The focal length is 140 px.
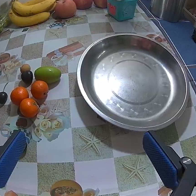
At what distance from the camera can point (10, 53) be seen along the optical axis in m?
0.33

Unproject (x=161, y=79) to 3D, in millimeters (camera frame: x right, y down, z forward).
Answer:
(146, -39, 292)

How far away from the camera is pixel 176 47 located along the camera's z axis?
0.34 m

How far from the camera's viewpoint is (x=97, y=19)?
395 mm

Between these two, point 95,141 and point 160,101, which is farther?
point 160,101

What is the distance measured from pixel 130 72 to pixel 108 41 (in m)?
0.09

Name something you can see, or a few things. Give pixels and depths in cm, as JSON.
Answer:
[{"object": "empty steel pan", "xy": [131, 81], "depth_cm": 29.1}, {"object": "green mango", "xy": [47, 74], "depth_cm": 26.4}]

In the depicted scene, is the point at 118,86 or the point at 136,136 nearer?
the point at 136,136

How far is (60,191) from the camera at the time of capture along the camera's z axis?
18.6cm

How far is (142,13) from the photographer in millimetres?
426

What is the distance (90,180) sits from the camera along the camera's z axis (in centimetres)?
20.0

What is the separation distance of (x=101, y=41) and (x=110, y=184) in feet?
0.96

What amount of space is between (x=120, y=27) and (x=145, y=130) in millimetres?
312

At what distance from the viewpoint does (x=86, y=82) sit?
0.27 meters

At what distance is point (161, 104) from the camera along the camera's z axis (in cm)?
26.5

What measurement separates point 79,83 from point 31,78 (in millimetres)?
118

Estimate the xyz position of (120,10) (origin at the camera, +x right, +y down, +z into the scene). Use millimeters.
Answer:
(75, -262, 355)

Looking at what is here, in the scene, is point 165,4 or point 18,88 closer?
point 18,88
